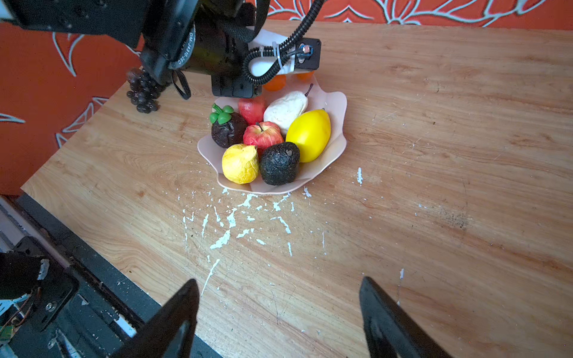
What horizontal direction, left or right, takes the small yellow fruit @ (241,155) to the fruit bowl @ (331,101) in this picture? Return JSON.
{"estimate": "right"}
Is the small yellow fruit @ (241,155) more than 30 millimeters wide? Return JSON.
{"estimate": true}
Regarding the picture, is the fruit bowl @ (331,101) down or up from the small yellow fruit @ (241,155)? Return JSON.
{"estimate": "up"}
